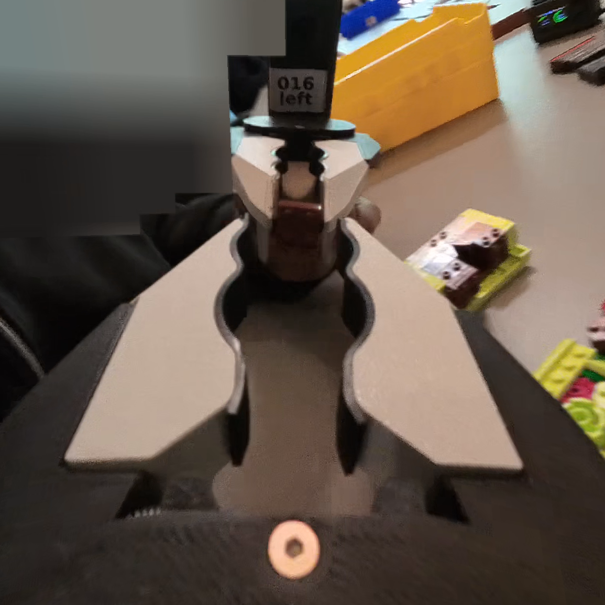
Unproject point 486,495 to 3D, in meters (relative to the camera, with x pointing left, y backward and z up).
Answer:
(-0.026, -0.063, -0.026)

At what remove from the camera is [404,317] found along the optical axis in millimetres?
92

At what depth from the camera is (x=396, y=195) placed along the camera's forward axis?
40.2 centimetres

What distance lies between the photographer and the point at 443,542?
54mm

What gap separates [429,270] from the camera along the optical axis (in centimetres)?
24.0

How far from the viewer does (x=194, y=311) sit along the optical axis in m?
0.09

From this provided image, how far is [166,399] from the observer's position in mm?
74

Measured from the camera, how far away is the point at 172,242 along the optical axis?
1.238 feet

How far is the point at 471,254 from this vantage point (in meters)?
0.25

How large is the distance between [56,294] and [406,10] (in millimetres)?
1870

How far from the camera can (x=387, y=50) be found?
0.60 metres

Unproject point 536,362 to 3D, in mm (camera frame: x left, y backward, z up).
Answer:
(-108, -202, -26)

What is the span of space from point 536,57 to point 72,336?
1.993 feet

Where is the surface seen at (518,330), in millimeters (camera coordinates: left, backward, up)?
(-110, -220, -12)

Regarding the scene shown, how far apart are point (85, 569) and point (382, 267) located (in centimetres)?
8.2
